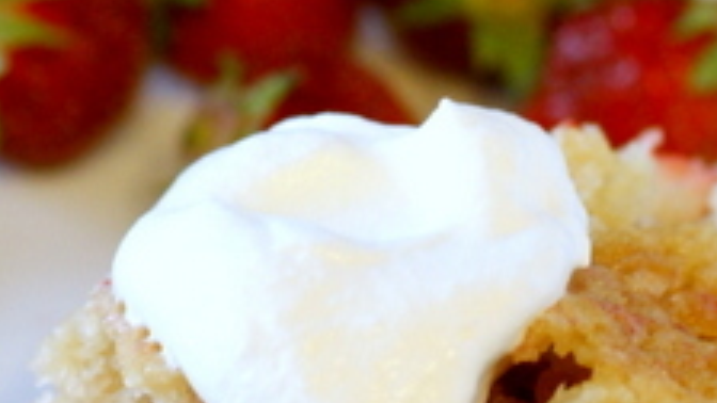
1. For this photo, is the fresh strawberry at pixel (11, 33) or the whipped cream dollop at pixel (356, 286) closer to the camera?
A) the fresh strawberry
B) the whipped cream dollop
B)
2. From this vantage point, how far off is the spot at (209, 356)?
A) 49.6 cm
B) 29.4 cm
B)
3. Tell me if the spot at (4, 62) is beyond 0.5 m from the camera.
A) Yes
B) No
B)
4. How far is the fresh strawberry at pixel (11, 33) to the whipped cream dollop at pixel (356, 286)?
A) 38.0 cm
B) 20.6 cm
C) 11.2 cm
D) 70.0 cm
C)
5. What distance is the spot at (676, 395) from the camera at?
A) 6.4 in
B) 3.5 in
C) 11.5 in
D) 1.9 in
C)
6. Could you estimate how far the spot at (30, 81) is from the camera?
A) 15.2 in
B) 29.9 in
A)
